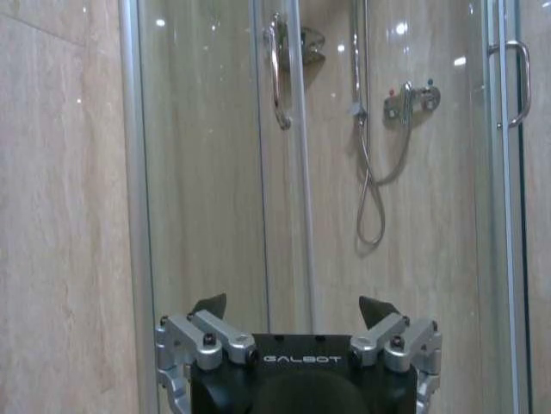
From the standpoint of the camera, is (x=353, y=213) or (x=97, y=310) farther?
(x=353, y=213)

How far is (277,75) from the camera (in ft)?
1.717

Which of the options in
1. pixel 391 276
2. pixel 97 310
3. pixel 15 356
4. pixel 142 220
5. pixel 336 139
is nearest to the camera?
pixel 15 356

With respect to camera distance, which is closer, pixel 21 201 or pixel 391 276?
pixel 21 201

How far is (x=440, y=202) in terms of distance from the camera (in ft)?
3.621

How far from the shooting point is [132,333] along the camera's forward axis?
70.9 centimetres

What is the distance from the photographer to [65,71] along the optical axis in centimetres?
61.2

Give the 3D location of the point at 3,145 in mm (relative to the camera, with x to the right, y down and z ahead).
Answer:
(-517, -90, 520)

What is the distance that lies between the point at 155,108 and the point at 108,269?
330 mm

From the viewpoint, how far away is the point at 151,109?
742 millimetres

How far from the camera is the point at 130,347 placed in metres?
0.703

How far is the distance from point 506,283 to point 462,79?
66.9 centimetres

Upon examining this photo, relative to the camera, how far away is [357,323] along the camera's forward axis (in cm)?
125.2

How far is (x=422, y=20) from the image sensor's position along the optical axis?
114.6 centimetres

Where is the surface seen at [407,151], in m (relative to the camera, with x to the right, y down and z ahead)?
(0.527, -0.182, 1.160)

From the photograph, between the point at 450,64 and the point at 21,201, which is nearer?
the point at 21,201

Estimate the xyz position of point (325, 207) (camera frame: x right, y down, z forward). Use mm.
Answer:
(214, -10, 1325)

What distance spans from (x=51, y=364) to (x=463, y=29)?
1.486 meters

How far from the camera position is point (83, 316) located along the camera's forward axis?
0.619 m

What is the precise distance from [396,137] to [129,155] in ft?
3.275

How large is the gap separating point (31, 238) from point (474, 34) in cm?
139.8

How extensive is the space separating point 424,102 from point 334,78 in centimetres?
39.7

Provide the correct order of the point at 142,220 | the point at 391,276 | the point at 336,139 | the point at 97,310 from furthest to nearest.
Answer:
the point at 336,139, the point at 391,276, the point at 142,220, the point at 97,310
